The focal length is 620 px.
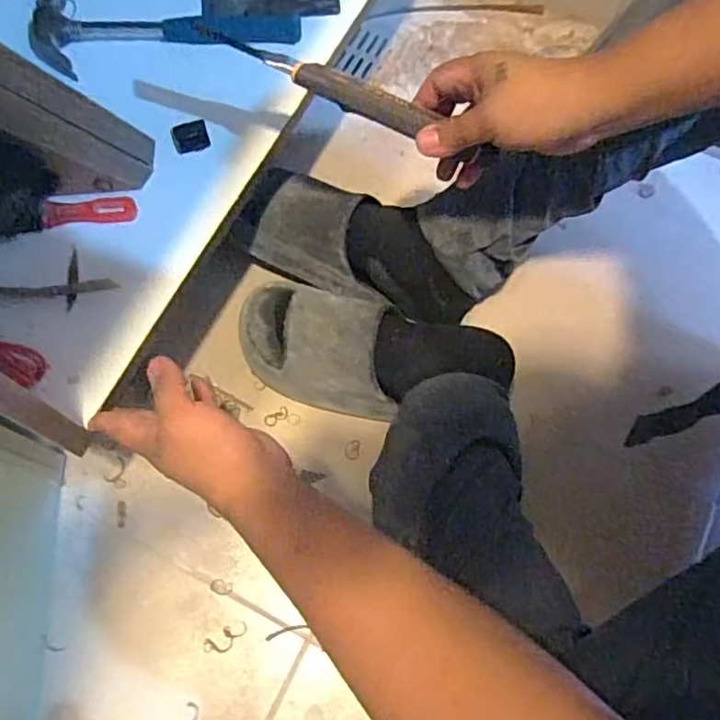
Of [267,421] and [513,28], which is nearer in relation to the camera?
[267,421]

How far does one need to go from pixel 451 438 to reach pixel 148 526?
1.051ft

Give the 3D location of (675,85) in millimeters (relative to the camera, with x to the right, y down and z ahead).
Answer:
(193, -168, 410)

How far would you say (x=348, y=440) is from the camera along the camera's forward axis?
63.8cm

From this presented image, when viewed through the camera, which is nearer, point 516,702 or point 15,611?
point 516,702

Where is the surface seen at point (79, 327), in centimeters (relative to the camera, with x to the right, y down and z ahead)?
(-23.3, -2.6, 49.1)

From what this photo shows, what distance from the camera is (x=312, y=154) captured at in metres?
0.79

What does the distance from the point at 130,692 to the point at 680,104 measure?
64.0cm

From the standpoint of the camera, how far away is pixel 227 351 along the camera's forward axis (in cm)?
66.5

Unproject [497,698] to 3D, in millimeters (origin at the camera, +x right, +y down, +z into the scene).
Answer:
(59, 148, 268)

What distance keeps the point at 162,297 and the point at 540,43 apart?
2.072 ft

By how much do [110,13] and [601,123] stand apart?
0.46 metres

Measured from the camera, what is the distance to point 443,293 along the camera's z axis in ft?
2.09

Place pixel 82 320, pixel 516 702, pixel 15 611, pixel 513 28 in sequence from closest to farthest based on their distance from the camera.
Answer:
pixel 516 702, pixel 82 320, pixel 15 611, pixel 513 28

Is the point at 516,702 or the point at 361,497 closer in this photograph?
the point at 516,702

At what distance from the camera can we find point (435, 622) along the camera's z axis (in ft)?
0.99

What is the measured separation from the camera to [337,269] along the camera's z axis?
0.65 metres

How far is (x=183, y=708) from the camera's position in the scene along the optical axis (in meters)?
0.54

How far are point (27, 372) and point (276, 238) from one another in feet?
0.94

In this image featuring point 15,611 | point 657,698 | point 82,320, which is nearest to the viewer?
point 657,698

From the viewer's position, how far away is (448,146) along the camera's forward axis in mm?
467

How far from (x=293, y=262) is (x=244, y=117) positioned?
0.496 feet

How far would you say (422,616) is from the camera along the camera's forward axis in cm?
30.4
